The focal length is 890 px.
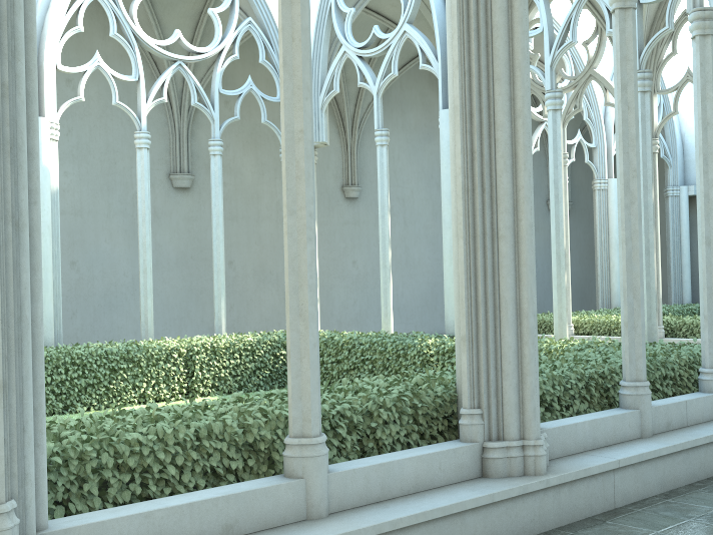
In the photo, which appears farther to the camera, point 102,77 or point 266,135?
point 266,135

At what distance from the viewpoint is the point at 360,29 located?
2020cm

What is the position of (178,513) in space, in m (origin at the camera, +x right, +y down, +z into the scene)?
(-0.87, 1.21, 4.38)

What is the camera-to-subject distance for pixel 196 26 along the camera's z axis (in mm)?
18072

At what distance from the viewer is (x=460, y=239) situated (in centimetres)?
587

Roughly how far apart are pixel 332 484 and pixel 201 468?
29.4 inches

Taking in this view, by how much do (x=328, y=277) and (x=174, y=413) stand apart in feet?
52.2

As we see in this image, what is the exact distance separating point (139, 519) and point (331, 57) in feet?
39.3

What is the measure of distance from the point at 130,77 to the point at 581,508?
33.2 feet

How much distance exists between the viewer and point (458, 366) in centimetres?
618

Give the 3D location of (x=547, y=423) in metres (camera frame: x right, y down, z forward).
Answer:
(1.41, 1.15, 6.48)

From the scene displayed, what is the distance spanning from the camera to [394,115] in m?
22.7

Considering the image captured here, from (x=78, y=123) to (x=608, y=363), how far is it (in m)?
12.8

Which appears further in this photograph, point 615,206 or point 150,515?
point 615,206

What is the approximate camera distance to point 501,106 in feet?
19.2

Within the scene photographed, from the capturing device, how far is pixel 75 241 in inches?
679

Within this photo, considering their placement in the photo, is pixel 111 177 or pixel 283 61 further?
pixel 111 177

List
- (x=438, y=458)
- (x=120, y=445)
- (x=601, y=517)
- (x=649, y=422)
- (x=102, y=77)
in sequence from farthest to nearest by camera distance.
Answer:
(x=102, y=77) → (x=649, y=422) → (x=601, y=517) → (x=438, y=458) → (x=120, y=445)

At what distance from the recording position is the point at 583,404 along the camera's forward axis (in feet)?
23.7

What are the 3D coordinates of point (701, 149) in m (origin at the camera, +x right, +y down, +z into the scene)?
(3.12, -1.07, 7.94)

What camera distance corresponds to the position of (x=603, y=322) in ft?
54.3

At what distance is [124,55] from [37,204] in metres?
14.9

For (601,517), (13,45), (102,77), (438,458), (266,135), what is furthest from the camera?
(266,135)
